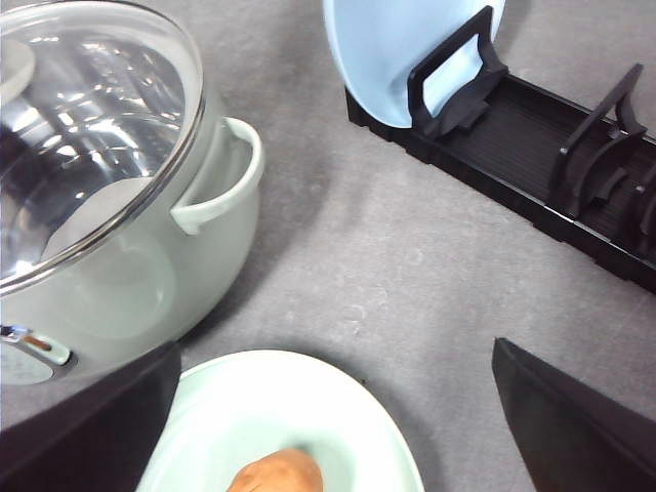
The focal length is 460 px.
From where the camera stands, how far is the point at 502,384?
11.9cm

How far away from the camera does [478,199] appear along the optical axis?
0.38 metres

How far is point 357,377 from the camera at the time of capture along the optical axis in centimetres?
31.3

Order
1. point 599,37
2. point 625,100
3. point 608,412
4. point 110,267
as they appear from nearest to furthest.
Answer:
point 608,412, point 110,267, point 625,100, point 599,37

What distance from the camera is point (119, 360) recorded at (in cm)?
29.4

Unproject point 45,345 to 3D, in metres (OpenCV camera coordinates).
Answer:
(-0.160, 0.056, 0.256)

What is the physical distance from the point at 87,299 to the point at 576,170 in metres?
0.35

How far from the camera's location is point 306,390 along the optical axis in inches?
11.85

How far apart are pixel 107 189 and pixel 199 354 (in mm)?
171

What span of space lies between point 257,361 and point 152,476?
94 millimetres

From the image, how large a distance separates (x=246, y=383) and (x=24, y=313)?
0.13m

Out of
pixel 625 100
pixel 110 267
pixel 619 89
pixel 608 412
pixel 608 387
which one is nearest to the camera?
pixel 608 412

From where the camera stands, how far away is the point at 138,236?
9.53 inches

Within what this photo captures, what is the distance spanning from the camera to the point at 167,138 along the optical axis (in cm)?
37.4

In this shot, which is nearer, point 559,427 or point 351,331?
point 559,427

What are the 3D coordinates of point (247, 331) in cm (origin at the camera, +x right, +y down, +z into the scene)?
(-6.6, 6.4, 33.9)

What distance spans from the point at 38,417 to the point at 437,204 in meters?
0.33

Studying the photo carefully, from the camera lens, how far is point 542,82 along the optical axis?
0.43 metres

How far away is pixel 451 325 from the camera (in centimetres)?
32.4

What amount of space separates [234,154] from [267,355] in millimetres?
131

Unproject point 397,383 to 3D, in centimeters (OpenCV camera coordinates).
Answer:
(4.0, 9.2, 30.8)

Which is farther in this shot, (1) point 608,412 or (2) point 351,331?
(2) point 351,331
